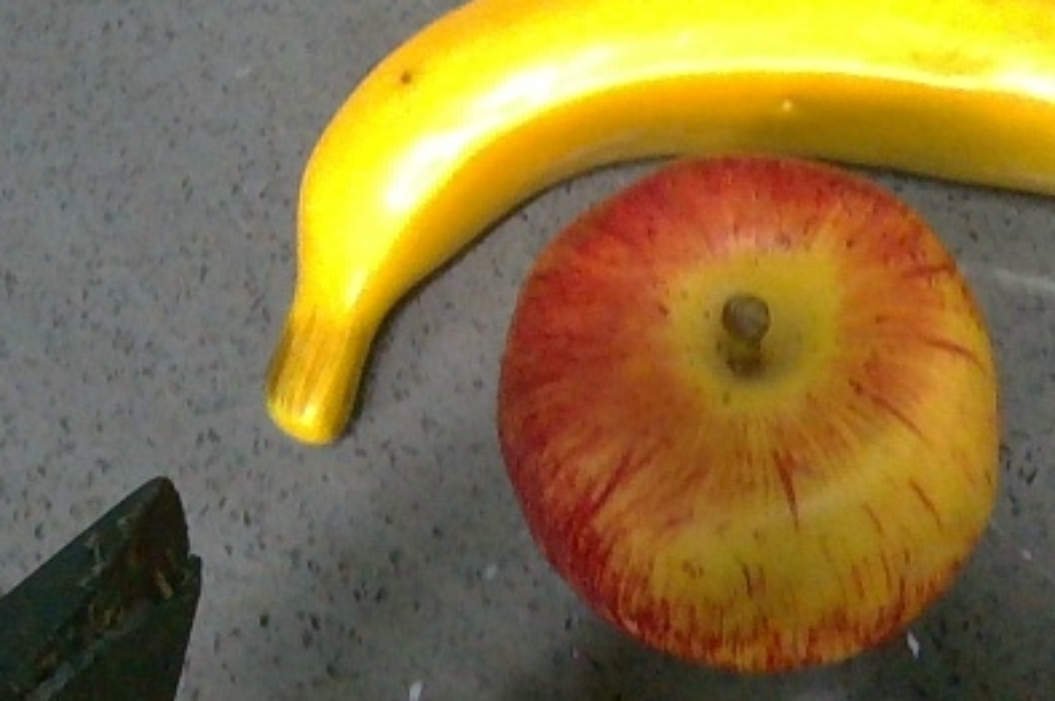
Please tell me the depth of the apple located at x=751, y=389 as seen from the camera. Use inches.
The apple located at x=751, y=389 sits about 5 in away.
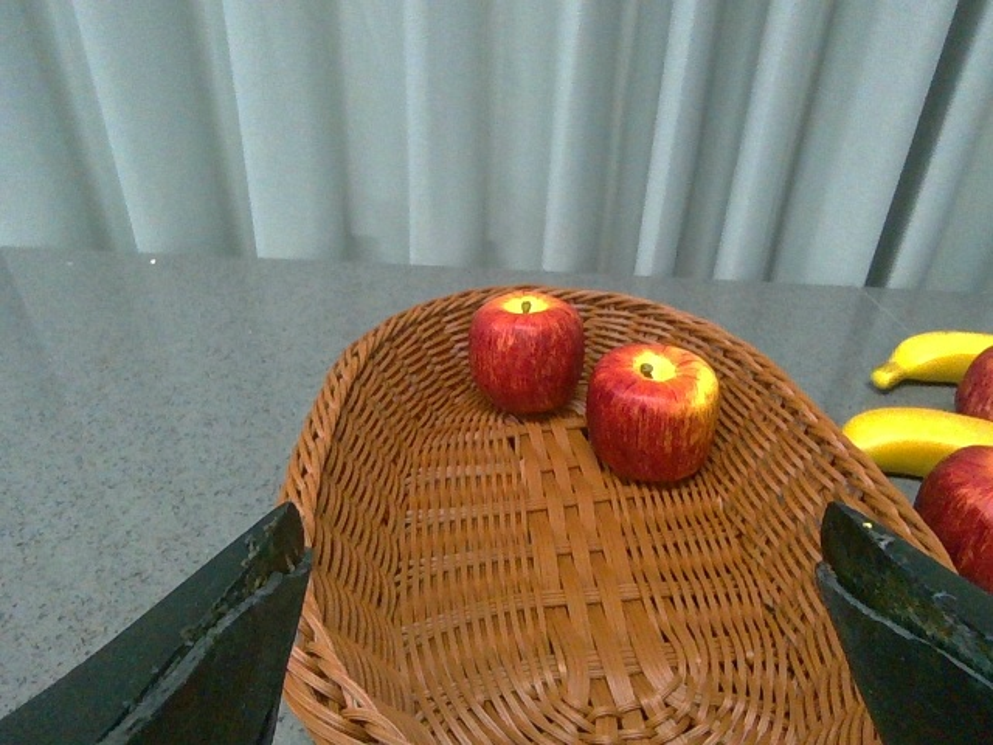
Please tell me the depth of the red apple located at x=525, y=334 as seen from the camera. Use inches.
The red apple located at x=525, y=334 sits about 13 in away.
